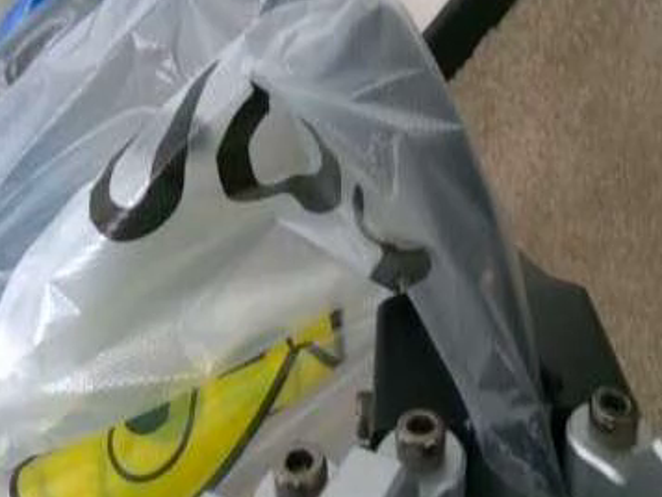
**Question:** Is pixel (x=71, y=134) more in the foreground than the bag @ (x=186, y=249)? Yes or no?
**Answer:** no

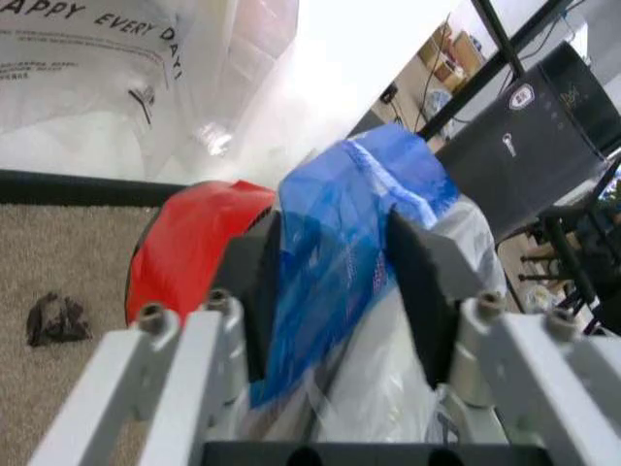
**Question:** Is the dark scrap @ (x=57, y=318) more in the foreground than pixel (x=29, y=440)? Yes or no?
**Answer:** no

